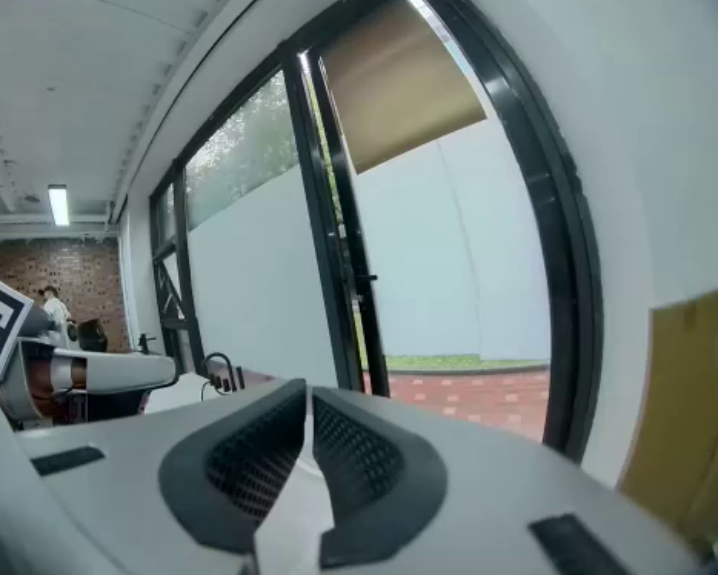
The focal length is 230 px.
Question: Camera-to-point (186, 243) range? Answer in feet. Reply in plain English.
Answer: From the viewpoint of this photo, point (186, 243) is 5.8 ft away.

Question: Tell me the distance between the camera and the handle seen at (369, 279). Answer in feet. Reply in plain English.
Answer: Looking through the camera, the handle seen at (369, 279) is about 3.1 ft away.

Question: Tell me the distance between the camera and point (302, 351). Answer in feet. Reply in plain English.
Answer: From where the picture was taken, point (302, 351) is about 3.8 ft away.

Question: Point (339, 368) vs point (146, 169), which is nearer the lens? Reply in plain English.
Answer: Of the two, point (339, 368) and point (146, 169), the one nearest the camera is point (339, 368).

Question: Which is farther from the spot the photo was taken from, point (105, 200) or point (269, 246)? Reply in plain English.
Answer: Comparing how far point (105, 200) and point (269, 246) are from the camera, the farther is point (105, 200).

